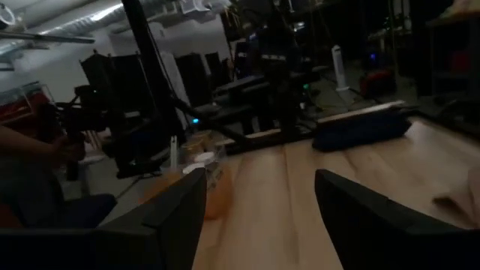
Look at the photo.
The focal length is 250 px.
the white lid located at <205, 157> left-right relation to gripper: left
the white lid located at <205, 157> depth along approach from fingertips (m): 0.37
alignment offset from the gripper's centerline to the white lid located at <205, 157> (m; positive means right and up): [-0.09, -0.17]
